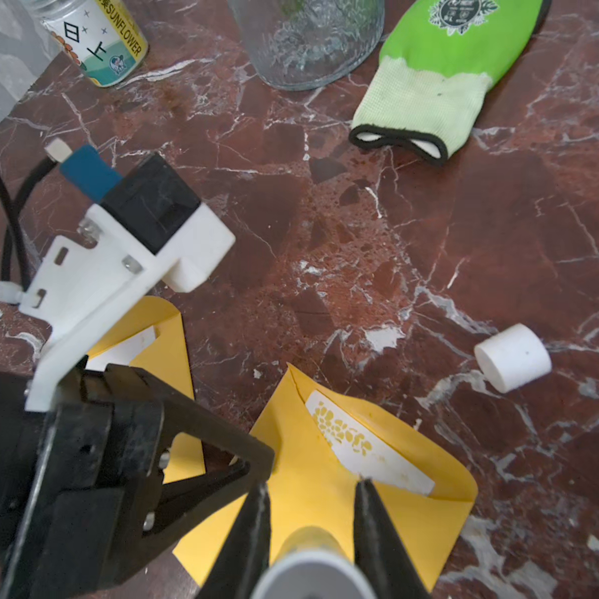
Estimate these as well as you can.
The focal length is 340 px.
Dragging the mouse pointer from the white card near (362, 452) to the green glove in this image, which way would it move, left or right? right
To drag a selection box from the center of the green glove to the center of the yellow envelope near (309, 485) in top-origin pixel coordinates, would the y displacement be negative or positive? positive
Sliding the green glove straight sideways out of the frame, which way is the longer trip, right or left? left
